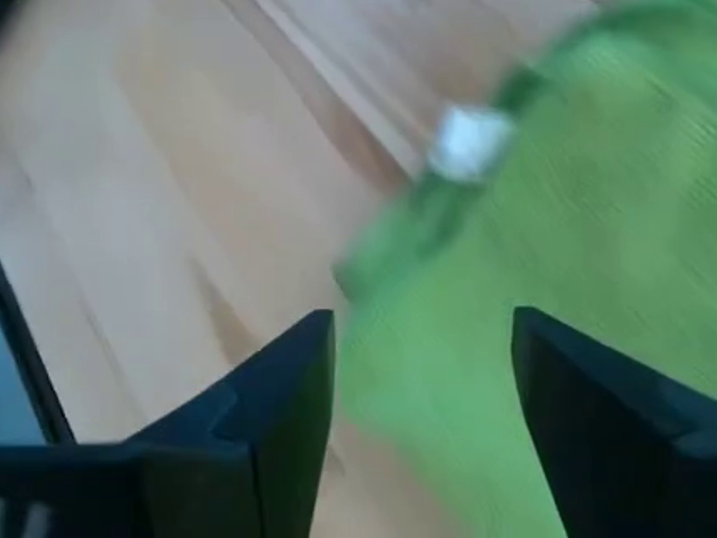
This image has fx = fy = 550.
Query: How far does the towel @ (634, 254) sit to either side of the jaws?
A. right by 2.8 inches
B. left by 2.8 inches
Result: A
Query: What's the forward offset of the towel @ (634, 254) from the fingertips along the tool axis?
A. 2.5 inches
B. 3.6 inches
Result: A
